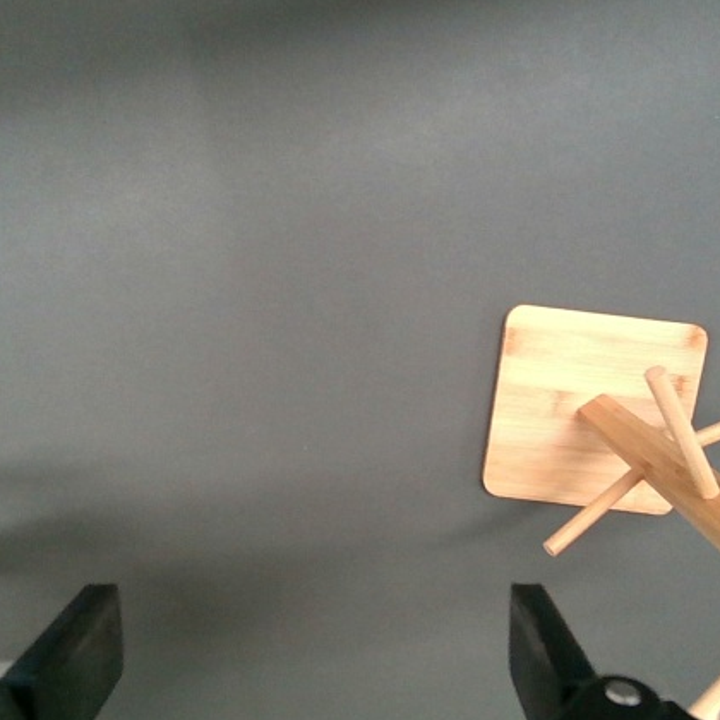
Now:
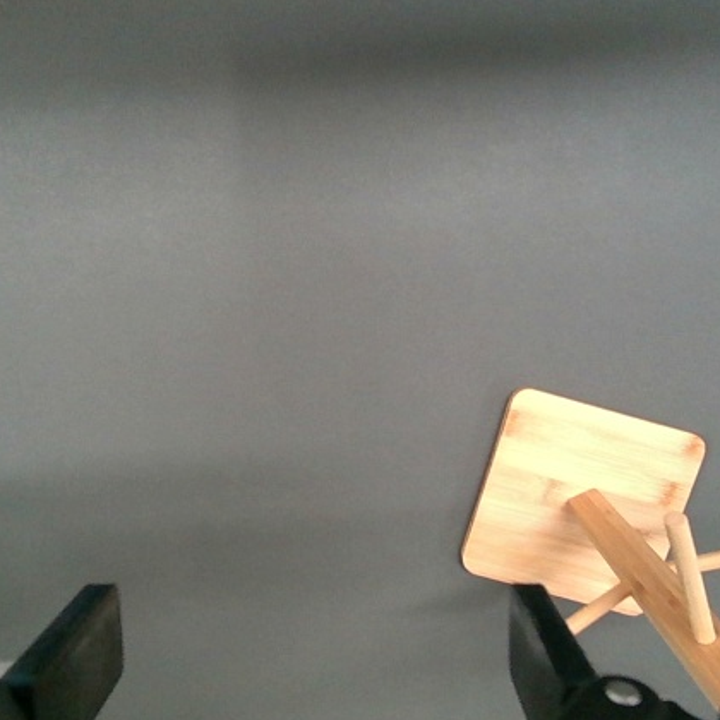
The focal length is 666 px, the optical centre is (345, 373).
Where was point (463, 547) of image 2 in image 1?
[483, 472]
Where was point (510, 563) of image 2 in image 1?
[530, 479]
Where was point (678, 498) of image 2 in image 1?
[688, 390]
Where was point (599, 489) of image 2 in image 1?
[608, 394]
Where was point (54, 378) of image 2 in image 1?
[67, 368]
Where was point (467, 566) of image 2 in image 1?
[489, 489]
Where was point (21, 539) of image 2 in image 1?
[61, 527]
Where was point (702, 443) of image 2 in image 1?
[703, 332]
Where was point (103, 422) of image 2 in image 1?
[120, 403]
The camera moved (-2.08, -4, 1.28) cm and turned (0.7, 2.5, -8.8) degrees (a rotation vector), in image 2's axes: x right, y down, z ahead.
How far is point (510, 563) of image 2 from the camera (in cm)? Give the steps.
Match in image 1: (530, 479)
Lens distortion: small
Without the rotation = (530, 479) rotated by (-0.7, -2.5, 8.8) degrees = (481, 511)
Parallax in y = 511 - 563 = -52 px
Pixels from centre = 511 - 373 = 138 px
Depth = (focal length * move down - pixels from centre * move ahead) / parallax = (666 * (-4) - 138 * 1.28) / (-52) = (-2664 - 176.64) / (-52) = -2840.64 / (-52) = 54.6 cm
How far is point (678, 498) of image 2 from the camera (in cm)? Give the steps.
Match in image 1: (688, 390)
Lens distortion: small
Without the rotation = (688, 390) rotated by (-0.7, -2.5, 8.8) degrees = (645, 447)
Parallax in y = 447 - 498 = -51 px
Pixels from centre = 447 - 373 = 74 px
Depth = (focal length * move down - pixels from centre * move ahead) / parallax = (666 * (-4) - 74 * 1.28) / (-51) = (-2664 - 94.72) / (-51) = -2758.72 / (-51) = 54.1 cm
